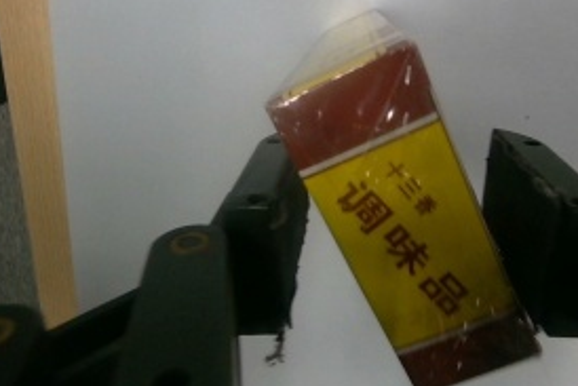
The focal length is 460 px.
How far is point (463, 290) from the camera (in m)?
0.079
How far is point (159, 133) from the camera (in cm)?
19.6
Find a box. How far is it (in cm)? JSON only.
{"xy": [353, 110], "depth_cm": 5.5}
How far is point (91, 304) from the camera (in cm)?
22.4
